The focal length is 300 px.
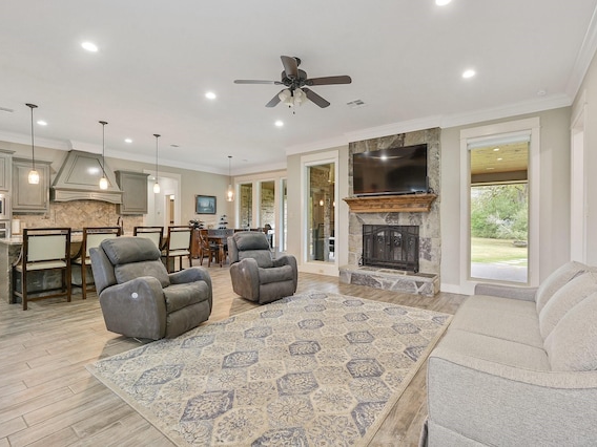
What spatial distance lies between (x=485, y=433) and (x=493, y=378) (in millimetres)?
214

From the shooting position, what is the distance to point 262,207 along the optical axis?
943 centimetres

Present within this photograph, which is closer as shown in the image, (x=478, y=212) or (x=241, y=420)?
(x=241, y=420)

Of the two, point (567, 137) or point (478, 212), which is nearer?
point (567, 137)

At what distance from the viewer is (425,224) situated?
16.2ft

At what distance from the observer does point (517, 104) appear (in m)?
4.06

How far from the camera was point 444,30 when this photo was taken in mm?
2554

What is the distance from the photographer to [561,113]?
150 inches

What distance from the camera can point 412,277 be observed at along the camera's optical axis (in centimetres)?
465

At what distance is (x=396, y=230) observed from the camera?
17.3 feet

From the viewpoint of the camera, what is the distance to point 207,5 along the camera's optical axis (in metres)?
2.34

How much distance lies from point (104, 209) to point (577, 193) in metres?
8.86

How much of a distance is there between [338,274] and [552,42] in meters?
4.50

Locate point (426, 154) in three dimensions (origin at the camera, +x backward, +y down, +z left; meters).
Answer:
(-4.88, -1.15, -2.14)

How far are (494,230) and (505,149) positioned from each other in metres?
3.21

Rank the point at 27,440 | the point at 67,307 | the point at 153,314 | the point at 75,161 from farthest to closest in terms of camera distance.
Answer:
1. the point at 75,161
2. the point at 67,307
3. the point at 153,314
4. the point at 27,440

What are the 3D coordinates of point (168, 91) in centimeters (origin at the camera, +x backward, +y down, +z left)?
(-396, -171, 168)

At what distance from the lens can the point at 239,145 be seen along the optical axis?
6764 mm

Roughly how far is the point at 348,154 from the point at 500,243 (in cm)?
572

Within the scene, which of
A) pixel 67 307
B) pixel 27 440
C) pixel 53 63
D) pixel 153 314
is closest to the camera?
pixel 27 440

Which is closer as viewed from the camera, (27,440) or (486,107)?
(27,440)

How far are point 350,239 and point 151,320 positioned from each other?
154 inches

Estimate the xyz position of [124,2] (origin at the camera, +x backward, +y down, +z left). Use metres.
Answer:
(-2.34, -1.69, 1.32)
